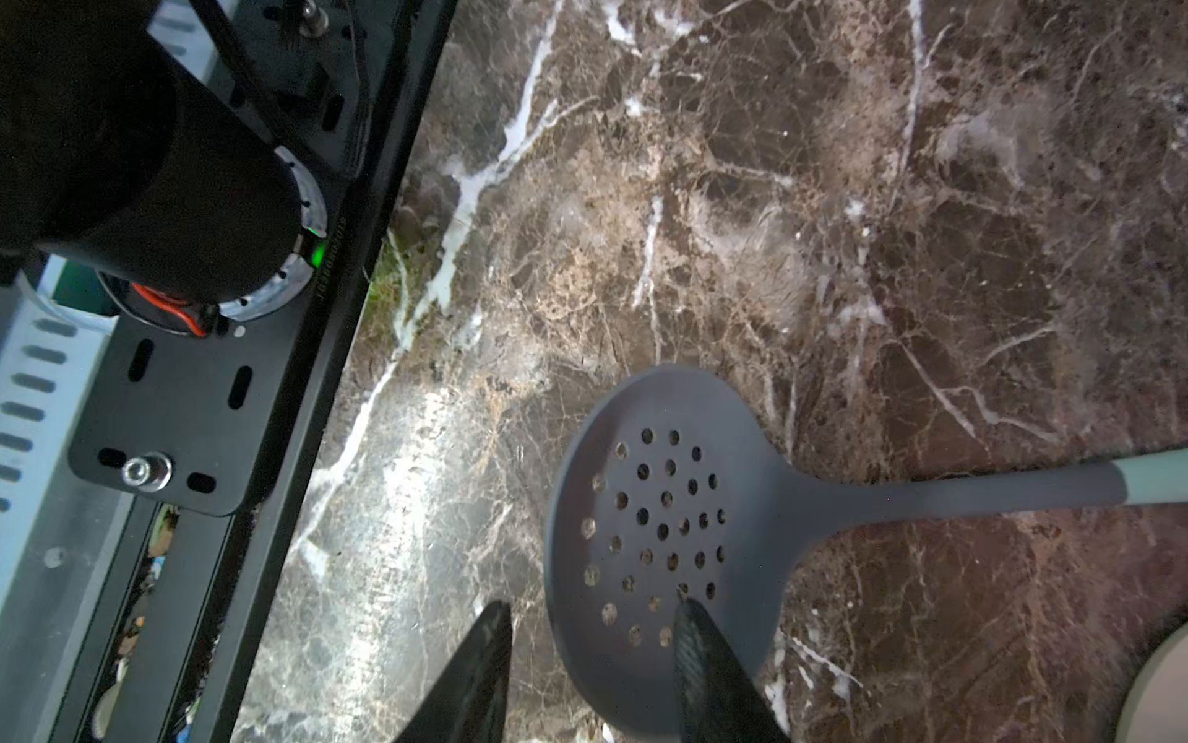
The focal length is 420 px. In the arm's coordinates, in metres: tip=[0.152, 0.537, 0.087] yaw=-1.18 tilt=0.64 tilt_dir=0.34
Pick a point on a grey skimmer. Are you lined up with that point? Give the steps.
Grey skimmer: at (661, 527)
Where the gripper would land, going straight down: (587, 588)
Gap right in the image ≈ 0.025 m
Gap up in the image ≈ 0.013 m
Image right, in the arm's axes = (cos(yaw), sin(yaw)) = (cos(-1.18), sin(-1.18)) = (0.381, -0.925)
Image up, in the arm's axes = (-sin(yaw), cos(yaw)) = (0.925, 0.381)
Move = gap right × image right + gap up × image up = 0.025 × (0.381, -0.925) + 0.013 × (0.925, 0.381) = (0.022, -0.018) m
Goal = tip + move = (0.152, 0.537) + (0.022, -0.018) = (0.174, 0.519) m
Length of the move = √(0.022² + (-0.018)²) = 0.028 m
Lined up (within 0.02 m)? 0.028 ≥ 0.02, so no
